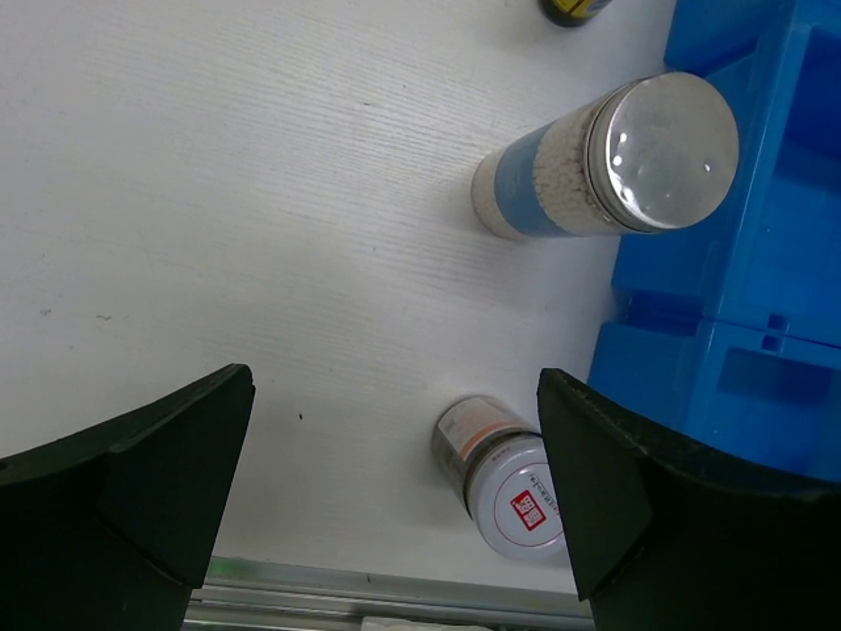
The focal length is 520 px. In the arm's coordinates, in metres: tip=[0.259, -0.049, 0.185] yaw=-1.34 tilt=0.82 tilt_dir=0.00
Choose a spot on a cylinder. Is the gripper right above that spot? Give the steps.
Cylinder: pixel (644, 158)
Going straight down, the gripper lands at: (337, 322)
Gap right in the picture ~ 0.097 m
Gap up in the picture ~ 0.072 m
Picture right, in the arm's axes = (cos(yaw), sin(yaw)) = (cos(-1.34), sin(-1.34)) = (0.229, -0.973)
Picture up, in the arm's axes = (-sin(yaw), cos(yaw)) = (0.973, 0.229)
Move = gap right * picture right + gap up * picture up = 0.097 * (0.229, -0.973) + 0.072 * (0.973, 0.229) = (0.092, -0.078) m
Goal = tip + move = (0.259, -0.049) + (0.092, -0.078) = (0.351, -0.127) m
Distance to move = sqrt(0.092**2 + (-0.078)**2) = 0.121 m
Lined up (within 0.02 m)? 0.121 >= 0.02, so no
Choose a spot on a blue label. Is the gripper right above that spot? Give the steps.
Blue label: pixel (515, 191)
Going straight down, the gripper lands at: (337, 322)
Gap right in the picture ~ 0.084 m
Gap up in the picture ~ 0.072 m
Picture right, in the arm's axes = (cos(yaw), sin(yaw)) = (cos(-1.34), sin(-1.34)) = (0.229, -0.973)
Picture up, in the arm's axes = (-sin(yaw), cos(yaw)) = (0.973, 0.229)
Move = gap right * picture right + gap up * picture up = 0.084 * (0.229, -0.973) + 0.072 * (0.973, 0.229) = (0.089, -0.065) m
Goal = tip + move = (0.259, -0.049) + (0.089, -0.065) = (0.348, -0.114) m
Distance to move = sqrt(0.089**2 + (-0.065)**2) = 0.110 m
Lined up (within 0.02 m)? 0.110 >= 0.02, so no
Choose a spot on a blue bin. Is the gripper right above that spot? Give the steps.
Blue bin: pixel (752, 393)
Going straight down, the gripper lands at: (337, 322)
Gap right in the picture ~ 0.309 m
Gap up in the picture ~ -0.060 m
Picture right, in the arm's axes = (cos(yaw), sin(yaw)) = (cos(-1.34), sin(-1.34)) = (0.229, -0.973)
Picture up, in the arm's axes = (-sin(yaw), cos(yaw)) = (0.973, 0.229)
Move = gap right * picture right + gap up * picture up = 0.309 * (0.229, -0.973) + (-0.060) * (0.973, 0.229) = (0.012, -0.314) m
Goal = tip + move = (0.259, -0.049) + (0.012, -0.314) = (0.271, -0.363) m
Distance to move = sqrt(0.012**2 + (-0.314)**2) = 0.314 m
Lined up (within 0.02 m)? 0.314 >= 0.02, so no
